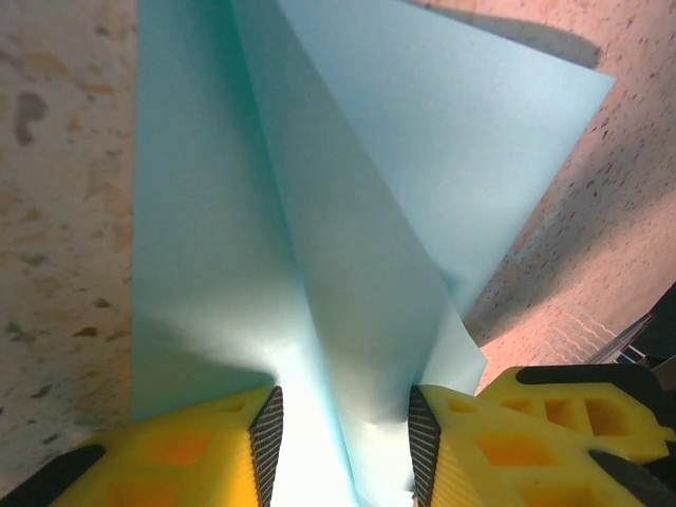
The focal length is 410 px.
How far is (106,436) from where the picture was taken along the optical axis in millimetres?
66

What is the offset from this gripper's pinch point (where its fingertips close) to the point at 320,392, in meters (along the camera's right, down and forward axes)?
(-0.006, 0.001, 0.010)

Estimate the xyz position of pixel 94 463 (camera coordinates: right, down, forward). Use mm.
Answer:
(-35, 31, 59)

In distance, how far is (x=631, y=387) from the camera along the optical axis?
0.117 meters

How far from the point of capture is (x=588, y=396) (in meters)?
0.117

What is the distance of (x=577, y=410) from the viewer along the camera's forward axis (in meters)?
0.115

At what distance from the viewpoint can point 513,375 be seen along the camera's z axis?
0.422 feet

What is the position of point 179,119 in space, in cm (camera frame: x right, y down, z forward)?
(-1.8, -1.5, 4.6)

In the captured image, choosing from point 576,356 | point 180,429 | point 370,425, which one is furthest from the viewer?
point 576,356

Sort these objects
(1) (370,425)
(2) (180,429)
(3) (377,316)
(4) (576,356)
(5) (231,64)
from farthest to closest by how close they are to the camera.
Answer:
1. (4) (576,356)
2. (1) (370,425)
3. (3) (377,316)
4. (2) (180,429)
5. (5) (231,64)

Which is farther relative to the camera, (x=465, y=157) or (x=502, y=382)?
(x=502, y=382)

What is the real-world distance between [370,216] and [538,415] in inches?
3.40

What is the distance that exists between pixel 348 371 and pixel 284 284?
0.036 meters

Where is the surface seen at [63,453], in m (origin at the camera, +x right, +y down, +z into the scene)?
(-0.044, 0.032, 0.066)

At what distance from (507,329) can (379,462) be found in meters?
0.082

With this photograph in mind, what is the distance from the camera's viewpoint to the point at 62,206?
0.044 m

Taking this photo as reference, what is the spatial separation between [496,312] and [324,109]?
123mm

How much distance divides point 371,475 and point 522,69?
0.132 metres

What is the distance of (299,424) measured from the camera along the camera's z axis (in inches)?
4.20

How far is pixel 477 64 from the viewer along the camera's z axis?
0.069 metres

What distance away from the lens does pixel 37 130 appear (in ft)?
0.128

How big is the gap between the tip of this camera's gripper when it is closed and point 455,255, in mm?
46

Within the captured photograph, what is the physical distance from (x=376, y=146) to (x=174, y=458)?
5.9 cm

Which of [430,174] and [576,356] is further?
[576,356]

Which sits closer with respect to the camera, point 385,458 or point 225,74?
point 225,74

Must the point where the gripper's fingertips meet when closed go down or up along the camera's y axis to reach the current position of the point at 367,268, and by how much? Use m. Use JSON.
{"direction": "up", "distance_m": 0.031}

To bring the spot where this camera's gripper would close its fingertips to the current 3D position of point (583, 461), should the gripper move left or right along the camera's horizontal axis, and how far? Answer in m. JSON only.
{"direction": "right", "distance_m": 0.035}
